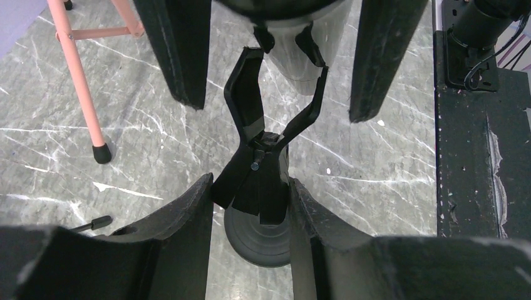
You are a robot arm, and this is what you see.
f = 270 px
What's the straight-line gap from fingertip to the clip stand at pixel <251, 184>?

Roughly 1.3cm

